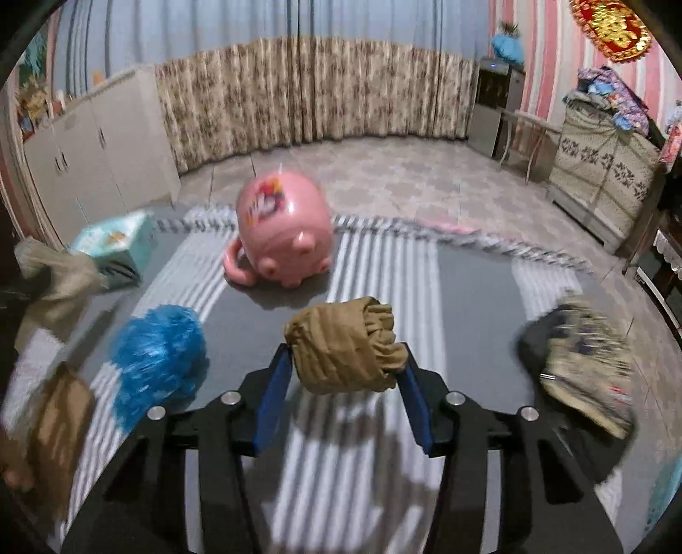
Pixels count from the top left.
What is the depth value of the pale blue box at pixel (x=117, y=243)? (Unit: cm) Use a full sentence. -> In camera coordinates, the pale blue box at pixel (x=117, y=243) has a depth of 19.4 cm.
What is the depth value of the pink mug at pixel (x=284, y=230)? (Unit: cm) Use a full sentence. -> In camera coordinates, the pink mug at pixel (x=284, y=230) has a depth of 17.5 cm.
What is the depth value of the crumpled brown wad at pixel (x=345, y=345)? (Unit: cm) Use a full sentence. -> In camera coordinates, the crumpled brown wad at pixel (x=345, y=345) has a depth of 10.9 cm.
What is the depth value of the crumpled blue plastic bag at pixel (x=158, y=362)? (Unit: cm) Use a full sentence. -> In camera coordinates, the crumpled blue plastic bag at pixel (x=158, y=362) has a depth of 11.9 cm.
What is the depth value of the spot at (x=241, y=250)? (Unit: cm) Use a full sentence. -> In camera coordinates, the spot at (x=241, y=250) has a depth of 23.2 cm.
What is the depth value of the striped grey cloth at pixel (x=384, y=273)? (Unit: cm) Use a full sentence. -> In camera coordinates, the striped grey cloth at pixel (x=384, y=273) has a depth of 22.3 cm.
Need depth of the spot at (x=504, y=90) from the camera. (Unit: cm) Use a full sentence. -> The camera is separated from the spot at (x=504, y=90) by 156.1 cm.
